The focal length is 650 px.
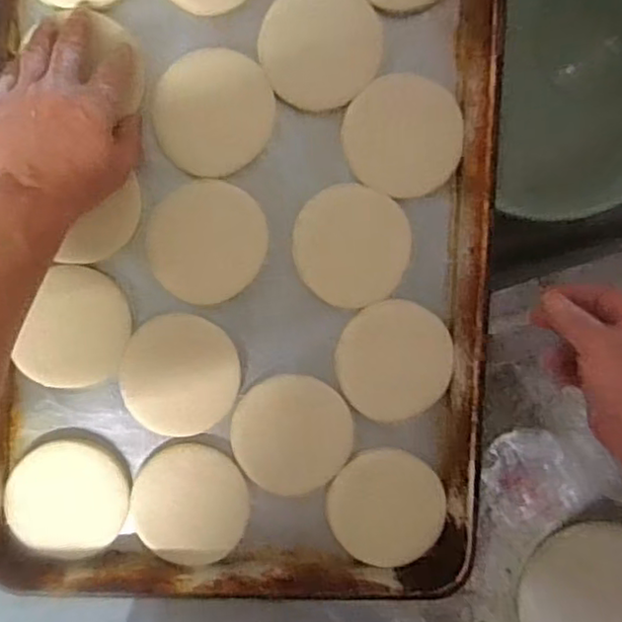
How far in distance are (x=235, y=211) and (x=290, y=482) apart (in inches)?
9.37

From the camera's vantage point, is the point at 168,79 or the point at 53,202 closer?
the point at 53,202

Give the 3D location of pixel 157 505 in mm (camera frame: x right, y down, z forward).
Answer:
(-132, 166, 537)

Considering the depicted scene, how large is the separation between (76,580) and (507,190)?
754 millimetres

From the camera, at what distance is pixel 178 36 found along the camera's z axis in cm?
55.1

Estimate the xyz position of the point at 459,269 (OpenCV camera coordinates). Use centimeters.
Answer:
(12.0, -3.4, 57.1)

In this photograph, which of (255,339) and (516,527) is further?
(516,527)

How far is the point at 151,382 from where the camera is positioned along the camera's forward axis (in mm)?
539

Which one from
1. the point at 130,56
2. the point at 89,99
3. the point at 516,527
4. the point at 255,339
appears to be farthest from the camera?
the point at 516,527

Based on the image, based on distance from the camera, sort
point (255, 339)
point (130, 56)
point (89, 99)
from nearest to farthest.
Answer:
1. point (89, 99)
2. point (130, 56)
3. point (255, 339)

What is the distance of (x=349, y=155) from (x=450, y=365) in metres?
0.201

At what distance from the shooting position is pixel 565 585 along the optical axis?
146.6cm

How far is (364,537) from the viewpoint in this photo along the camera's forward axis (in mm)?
583

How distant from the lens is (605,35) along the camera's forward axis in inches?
34.08

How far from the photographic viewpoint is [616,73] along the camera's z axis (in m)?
0.863

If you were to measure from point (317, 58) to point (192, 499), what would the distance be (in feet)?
1.254

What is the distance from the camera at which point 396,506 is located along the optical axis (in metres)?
0.587

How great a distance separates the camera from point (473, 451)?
1.845ft

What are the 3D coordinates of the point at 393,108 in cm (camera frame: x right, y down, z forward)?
(6.5, -16.9, 56.5)

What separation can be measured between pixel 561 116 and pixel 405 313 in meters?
0.492

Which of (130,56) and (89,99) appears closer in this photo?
(89,99)

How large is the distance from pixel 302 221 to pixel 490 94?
0.585 ft

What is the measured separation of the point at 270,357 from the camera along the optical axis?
1.850 ft
